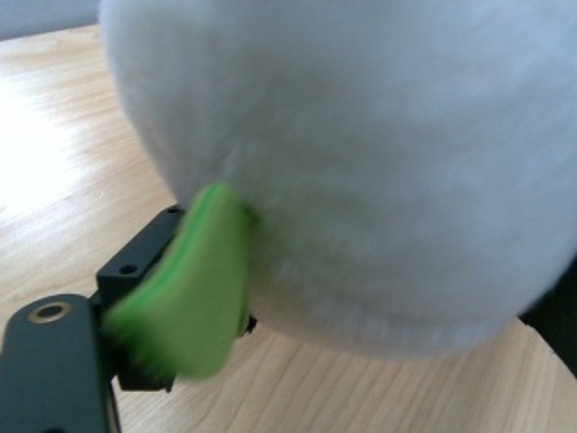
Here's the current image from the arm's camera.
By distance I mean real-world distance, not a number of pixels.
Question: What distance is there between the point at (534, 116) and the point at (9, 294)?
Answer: Looks like 21.0 cm.

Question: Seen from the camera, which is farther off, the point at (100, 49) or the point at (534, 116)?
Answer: The point at (100, 49) is deeper.

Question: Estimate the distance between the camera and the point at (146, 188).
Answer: About 24.1 cm from the camera.

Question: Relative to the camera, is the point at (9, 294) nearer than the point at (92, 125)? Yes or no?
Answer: yes

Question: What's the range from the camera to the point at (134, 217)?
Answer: 22.3 cm from the camera.

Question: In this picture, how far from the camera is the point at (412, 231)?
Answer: The camera is 6.4 cm from the point at (412, 231).

